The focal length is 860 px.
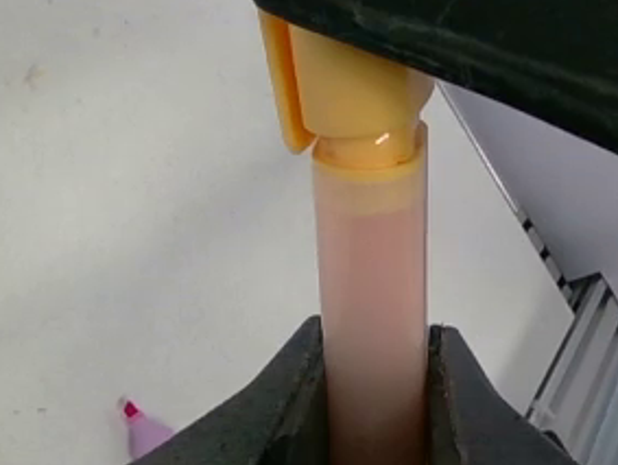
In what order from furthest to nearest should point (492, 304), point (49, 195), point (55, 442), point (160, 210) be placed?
1. point (492, 304)
2. point (160, 210)
3. point (49, 195)
4. point (55, 442)

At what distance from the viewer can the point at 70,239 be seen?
1.278 ft

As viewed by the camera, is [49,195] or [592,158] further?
[592,158]

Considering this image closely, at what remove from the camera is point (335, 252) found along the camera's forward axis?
10.8cm

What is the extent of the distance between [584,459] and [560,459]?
1.862ft

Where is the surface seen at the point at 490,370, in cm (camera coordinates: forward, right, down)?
(57.2, 12.4, 9.4)

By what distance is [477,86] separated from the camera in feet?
0.283

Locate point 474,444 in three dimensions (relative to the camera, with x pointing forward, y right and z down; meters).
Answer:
(0.090, 0.018, 0.023)

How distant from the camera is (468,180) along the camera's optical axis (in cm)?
62.8

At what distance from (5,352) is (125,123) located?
0.130 metres

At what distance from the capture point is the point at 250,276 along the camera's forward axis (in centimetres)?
45.1

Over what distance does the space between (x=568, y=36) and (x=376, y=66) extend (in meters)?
0.024

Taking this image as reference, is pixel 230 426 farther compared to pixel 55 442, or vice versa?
pixel 55 442

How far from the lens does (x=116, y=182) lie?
0.415m

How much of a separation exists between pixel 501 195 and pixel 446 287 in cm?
12.1

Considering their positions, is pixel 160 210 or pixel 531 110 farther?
pixel 160 210

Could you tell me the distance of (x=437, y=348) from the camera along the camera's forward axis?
0.417ft

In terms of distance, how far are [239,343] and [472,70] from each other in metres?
0.358

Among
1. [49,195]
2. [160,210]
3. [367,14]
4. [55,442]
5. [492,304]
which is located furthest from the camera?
[492,304]

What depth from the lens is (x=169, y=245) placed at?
0.423 m

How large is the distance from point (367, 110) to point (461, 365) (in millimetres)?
41

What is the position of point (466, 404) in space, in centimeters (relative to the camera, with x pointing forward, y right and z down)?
(10.2, 1.9, 2.1)

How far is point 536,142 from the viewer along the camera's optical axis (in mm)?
682
